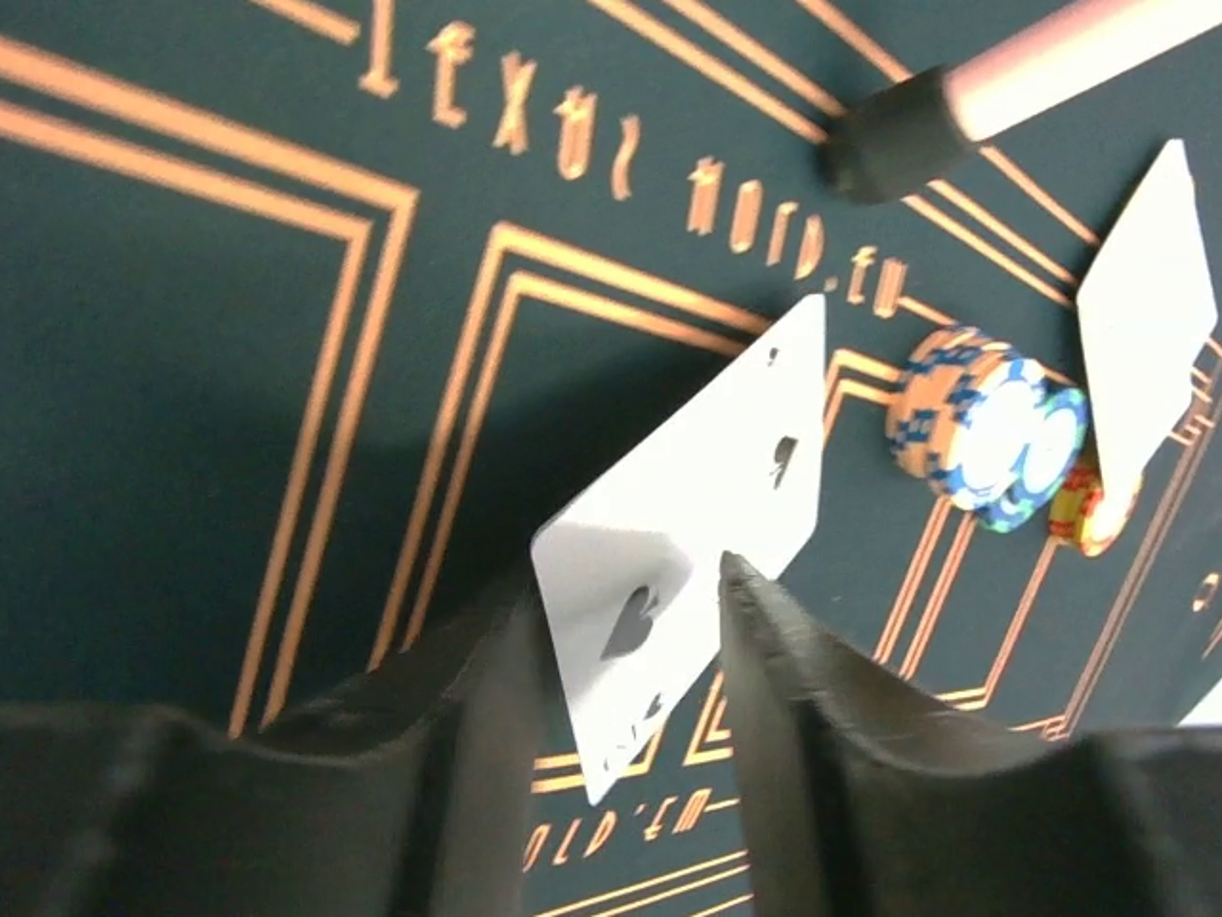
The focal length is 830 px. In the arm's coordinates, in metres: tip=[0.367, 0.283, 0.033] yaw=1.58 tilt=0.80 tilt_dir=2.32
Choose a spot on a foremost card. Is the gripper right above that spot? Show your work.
Foremost card: pixel (711, 491)
Where the gripper would land: (628, 616)
Gap right in the picture ≈ 0.018 m
Gap up in the picture ≈ 0.020 m
Picture right, in the arm's axes = (cos(yaw), sin(yaw)) = (cos(1.58), sin(1.58)) = (-0.009, 1.000)
Picture up, in the arm's axes = (-sin(yaw), cos(yaw)) = (-1.000, -0.009)
Move = gap right · picture right + gap up · picture up = 0.018 · (-0.009, 1.000) + 0.020 · (-1.000, -0.009) = (-0.020, 0.018) m
Target = tip + move = (0.367, 0.283) + (-0.020, 0.018) = (0.347, 0.301) m
Length of the move = √((-0.020)² + 0.018²) = 0.027 m
Lined up (within 0.02 m)? 0.027 ≥ 0.02, so no
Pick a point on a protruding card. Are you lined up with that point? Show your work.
Protruding card: pixel (1144, 297)
Where the gripper would land: (628, 616)
Gap right in the picture ≈ 0.211 m
Gap up in the picture ≈ 0.042 m
Picture right, in the arm's axes = (cos(yaw), sin(yaw)) = (cos(1.58), sin(1.58)) = (-0.009, 1.000)
Picture up, in the arm's axes = (-sin(yaw), cos(yaw)) = (-1.000, -0.009)
Move = gap right · picture right + gap up · picture up = 0.211 · (-0.009, 1.000) + 0.042 · (-1.000, -0.009) = (-0.044, 0.211) m
Target = tip + move = (0.367, 0.283) + (-0.044, 0.211) = (0.323, 0.494) m
Length of the move = √((-0.044)² + 0.211²) = 0.216 m
Lined up (within 0.02 m)? 0.216 ≥ 0.02, so no
